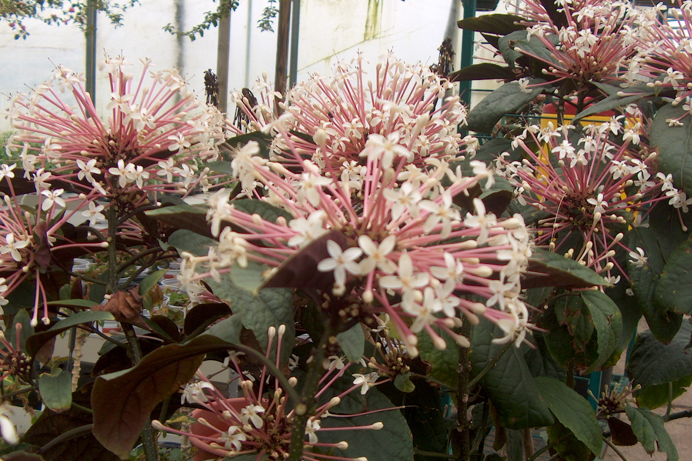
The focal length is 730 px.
[INFO] the starburst flower cluster @ (381, 241) longest visible dimension: 17.8cm
[INFO] distance from camera to the starburst flower cluster @ (381, 241): 40.9cm
[INFO] the dark green leaf @ (144, 390) depth value: 46.5cm
[INFO] the green stem @ (295, 446) camera range: 42.1cm
